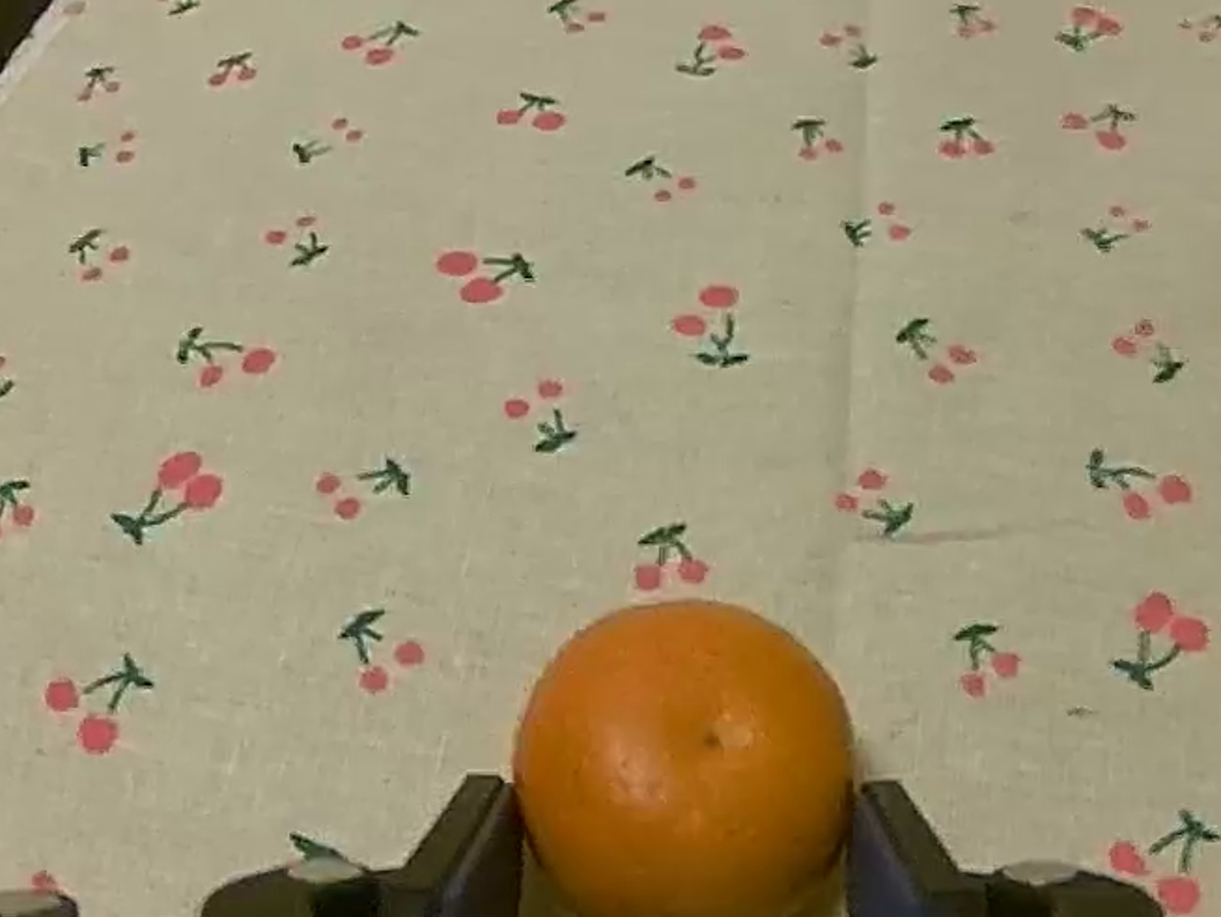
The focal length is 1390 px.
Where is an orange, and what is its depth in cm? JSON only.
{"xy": [678, 740], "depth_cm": 14.4}
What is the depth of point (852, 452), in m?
0.21
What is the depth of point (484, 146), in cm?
25.6
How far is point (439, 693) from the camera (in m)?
0.19
